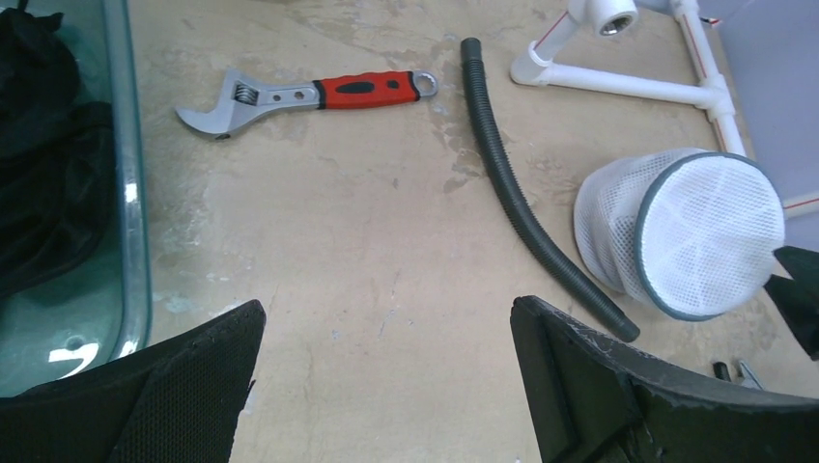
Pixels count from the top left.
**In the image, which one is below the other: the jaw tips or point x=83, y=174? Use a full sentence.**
In the image, the jaw tips are below point x=83, y=174.

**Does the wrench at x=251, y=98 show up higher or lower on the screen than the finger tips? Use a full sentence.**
The wrench at x=251, y=98 is higher in the shot.

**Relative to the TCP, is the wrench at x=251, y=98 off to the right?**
nope

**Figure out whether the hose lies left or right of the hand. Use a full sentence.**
The side of the gripper that the hose is on is the right.

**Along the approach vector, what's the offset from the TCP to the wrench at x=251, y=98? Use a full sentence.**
Depth-wise, along the approach, the wrench at x=251, y=98 lies in front of the fingers by 256 mm.

